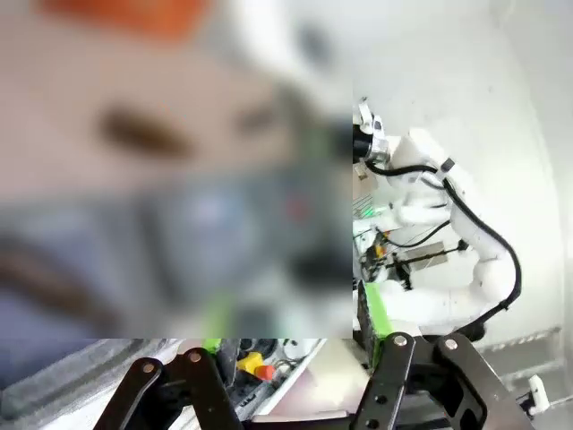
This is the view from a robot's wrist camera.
In the comparison between the spot at (530, 22) and the spot at (243, 366), the closer to the camera is the spot at (243, 366).
In camera coordinates, the spot at (550, 196) has a depth of 2.59 m.
The actual distance between the spot at (25, 97) and the spot at (525, 118) is close to 3.70 m.
